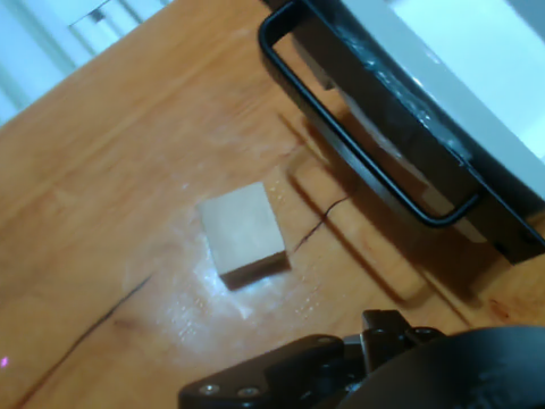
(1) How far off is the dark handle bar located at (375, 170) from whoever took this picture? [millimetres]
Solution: around 228 millimetres
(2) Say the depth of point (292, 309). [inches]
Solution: around 14.6 inches
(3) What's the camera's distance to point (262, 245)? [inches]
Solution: around 13.1 inches
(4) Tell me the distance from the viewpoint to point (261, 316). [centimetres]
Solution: around 37.0 centimetres
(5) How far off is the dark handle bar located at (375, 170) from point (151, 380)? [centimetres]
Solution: around 22.9 centimetres
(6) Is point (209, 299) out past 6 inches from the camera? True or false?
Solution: true
